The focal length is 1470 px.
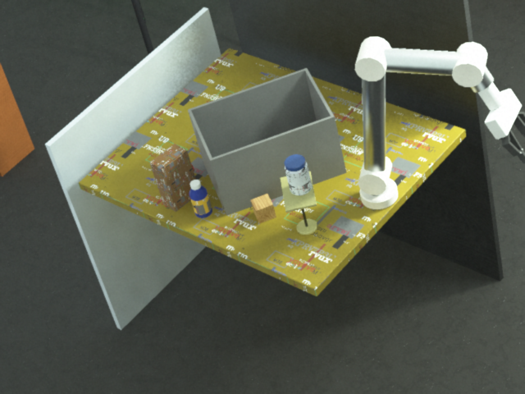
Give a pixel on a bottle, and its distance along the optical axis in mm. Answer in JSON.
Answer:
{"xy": [200, 199], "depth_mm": 4321}

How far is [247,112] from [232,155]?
0.921 ft

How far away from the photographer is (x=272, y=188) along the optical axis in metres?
4.34

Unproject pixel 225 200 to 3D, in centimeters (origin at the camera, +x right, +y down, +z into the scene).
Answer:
(-10.9, 1.1, 431.8)

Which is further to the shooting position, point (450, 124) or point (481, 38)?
point (481, 38)

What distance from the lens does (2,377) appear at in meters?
5.06

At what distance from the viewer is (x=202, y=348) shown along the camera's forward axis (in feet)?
16.31

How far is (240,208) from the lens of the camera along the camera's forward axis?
4355 millimetres

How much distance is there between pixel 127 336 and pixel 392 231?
3.248ft

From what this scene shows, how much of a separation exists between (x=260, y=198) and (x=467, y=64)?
78.1 cm

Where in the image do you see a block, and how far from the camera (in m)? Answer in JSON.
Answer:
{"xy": [263, 208], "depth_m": 4.272}

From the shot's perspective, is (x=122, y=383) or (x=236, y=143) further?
(x=122, y=383)

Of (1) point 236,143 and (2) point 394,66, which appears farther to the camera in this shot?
(1) point 236,143

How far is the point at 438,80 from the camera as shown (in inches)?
175.55

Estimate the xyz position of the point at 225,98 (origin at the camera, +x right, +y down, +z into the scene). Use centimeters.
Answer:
(-10.9, -29.5, 440.8)

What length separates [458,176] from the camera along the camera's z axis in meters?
4.70

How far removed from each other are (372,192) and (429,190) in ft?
2.25

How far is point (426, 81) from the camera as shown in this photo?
4.50m

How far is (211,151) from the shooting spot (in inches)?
177.80
